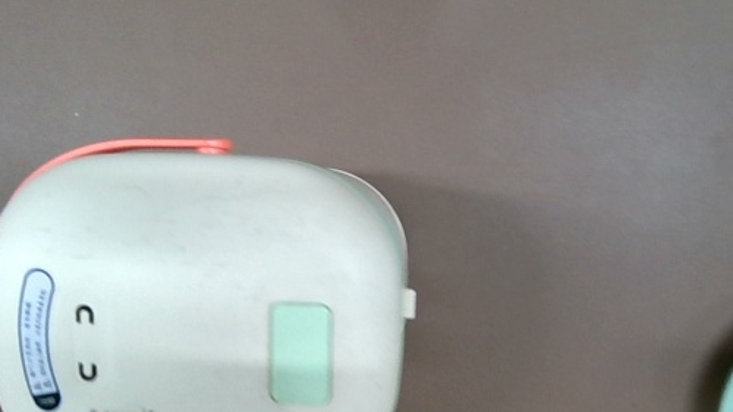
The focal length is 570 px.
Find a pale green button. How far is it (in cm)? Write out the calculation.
Location: (302, 326)
Endpoints: (301, 302), (301, 403)
Size in the image = 403 - 302 = 101 px
Real size ≈ 4.4 cm
Distance = focal length × real size / size in the image = 570 × 4.4 / 101 = 24.8 cm
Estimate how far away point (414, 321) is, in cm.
41.8
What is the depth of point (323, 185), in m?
0.238
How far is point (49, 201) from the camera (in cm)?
23.4
